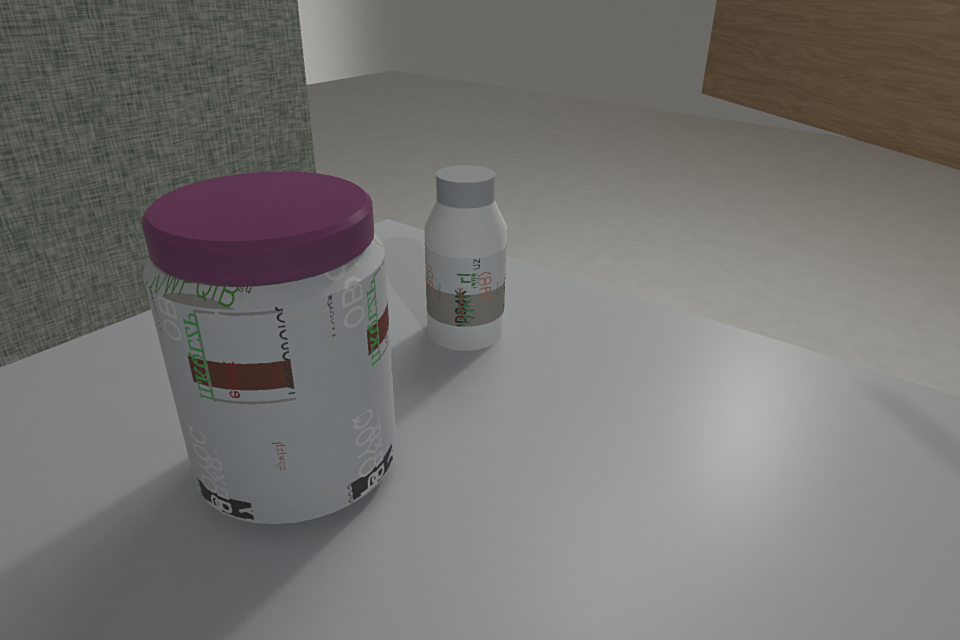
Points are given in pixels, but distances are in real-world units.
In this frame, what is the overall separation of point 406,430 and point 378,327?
0.080 m

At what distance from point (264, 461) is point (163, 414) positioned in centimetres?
10.8

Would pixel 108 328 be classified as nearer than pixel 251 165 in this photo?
Yes

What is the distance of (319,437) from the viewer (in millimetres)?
233

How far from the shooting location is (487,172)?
0.341 metres

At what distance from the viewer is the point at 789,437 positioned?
302 millimetres

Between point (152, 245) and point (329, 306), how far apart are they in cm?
5.7

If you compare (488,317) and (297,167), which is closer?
(488,317)

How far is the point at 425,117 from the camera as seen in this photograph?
434.0 centimetres

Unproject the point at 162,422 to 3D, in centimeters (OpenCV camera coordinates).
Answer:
(-14.4, 4.7, 30.6)

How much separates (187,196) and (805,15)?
4.842 metres

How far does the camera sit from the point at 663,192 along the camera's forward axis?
3.051 m

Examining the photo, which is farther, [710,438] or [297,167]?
[297,167]

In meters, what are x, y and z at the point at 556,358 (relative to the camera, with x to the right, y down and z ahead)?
(0.041, 0.020, 0.358)

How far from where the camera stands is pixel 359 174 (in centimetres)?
323.3

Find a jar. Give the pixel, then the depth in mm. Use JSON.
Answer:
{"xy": [275, 340], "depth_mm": 210}

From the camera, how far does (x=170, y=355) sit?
0.732 feet

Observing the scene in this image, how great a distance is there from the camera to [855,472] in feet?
0.927
